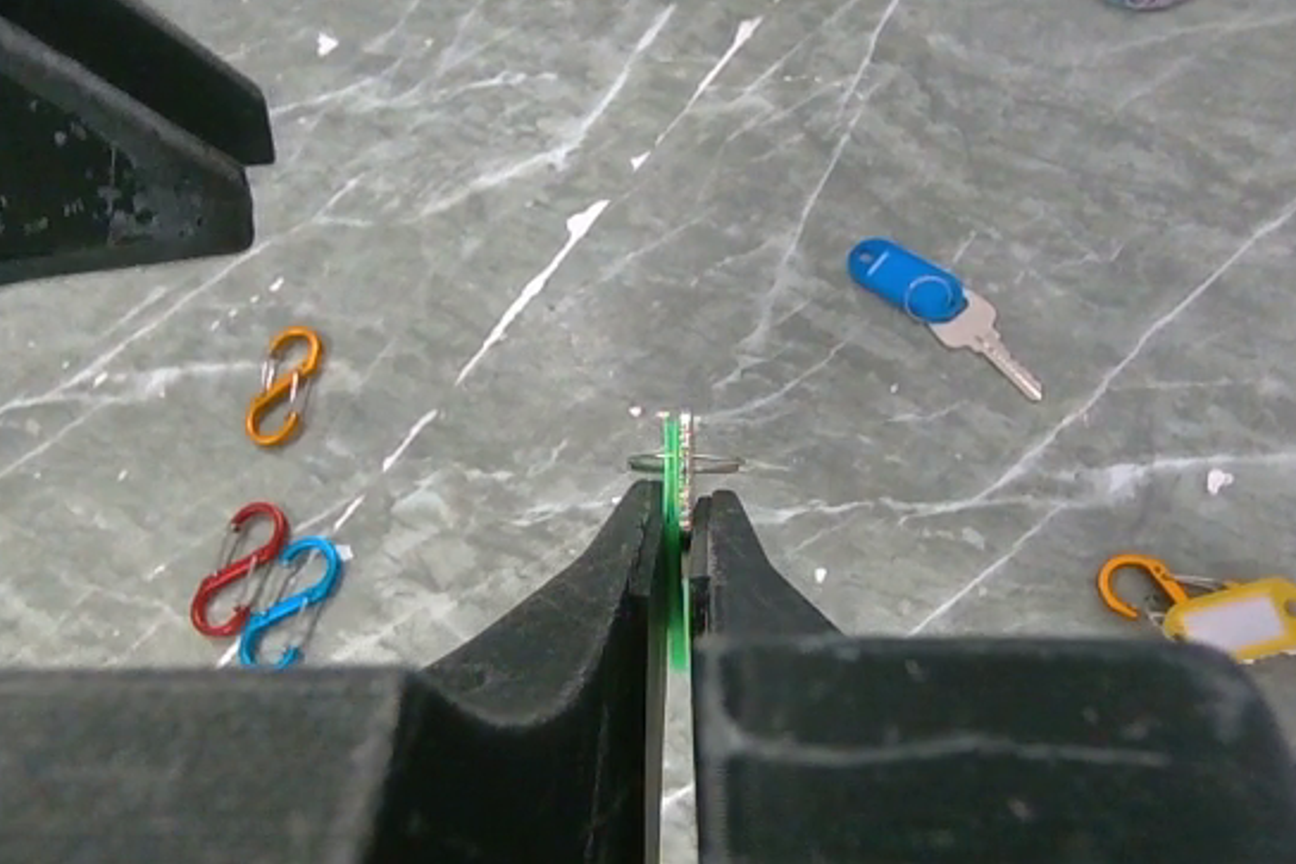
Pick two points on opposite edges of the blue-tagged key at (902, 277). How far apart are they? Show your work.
True size ~ 5.0 cm
Edge pixels: (853, 248), (959, 311)
Apparent size = sqrt((959 - 853)**2 + (311 - 248)**2) = 123 px
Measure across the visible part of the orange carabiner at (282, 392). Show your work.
True size ~ 5.3 cm
Edge pixels: (264, 447), (304, 327)
Apparent size = sqrt((304 - 264)**2 + (447 - 327)**2) = 126 px
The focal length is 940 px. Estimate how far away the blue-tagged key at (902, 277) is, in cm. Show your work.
Distance = focal length * true size / apparent size = 940 * 5.0 / 123 = 38.2 cm
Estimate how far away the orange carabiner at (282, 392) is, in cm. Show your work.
Distance = focal length * true size / apparent size = 940 * 5.3 / 126 = 39.5 cm
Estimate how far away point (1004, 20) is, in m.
0.413
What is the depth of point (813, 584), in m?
0.324
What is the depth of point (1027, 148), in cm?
38.5
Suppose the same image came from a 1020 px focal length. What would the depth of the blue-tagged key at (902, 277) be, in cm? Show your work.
Distance = focal length * true size / apparent size = 1020 * 5.0 / 123 = 41.5 cm
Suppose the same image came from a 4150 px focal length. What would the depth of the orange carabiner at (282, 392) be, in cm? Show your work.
Distance = focal length * true size / apparent size = 4150 * 5.3 / 126 = 174.6 cm
